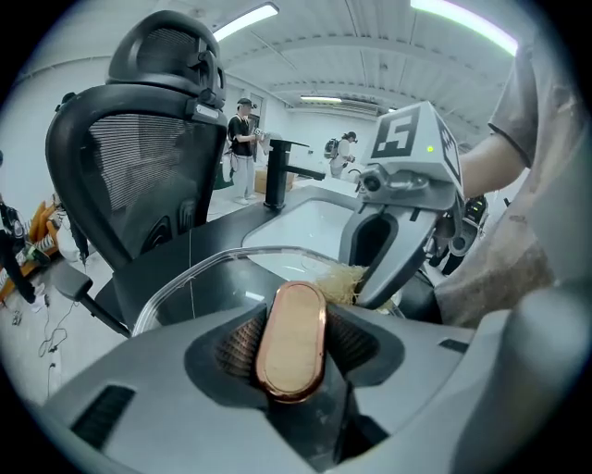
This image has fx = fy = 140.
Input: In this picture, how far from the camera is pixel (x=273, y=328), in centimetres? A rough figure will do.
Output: 8 centimetres or so.
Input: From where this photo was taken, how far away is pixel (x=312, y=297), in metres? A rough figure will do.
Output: Pixel (x=312, y=297) sits about 0.11 metres away.
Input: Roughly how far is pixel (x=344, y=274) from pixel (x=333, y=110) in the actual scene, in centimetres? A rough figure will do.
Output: About 516 centimetres apart.
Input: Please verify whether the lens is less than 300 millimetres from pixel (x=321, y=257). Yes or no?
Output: yes
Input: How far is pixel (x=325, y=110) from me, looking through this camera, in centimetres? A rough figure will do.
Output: It's roughly 341 centimetres from the lens.
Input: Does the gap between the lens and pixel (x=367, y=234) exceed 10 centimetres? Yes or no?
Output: yes
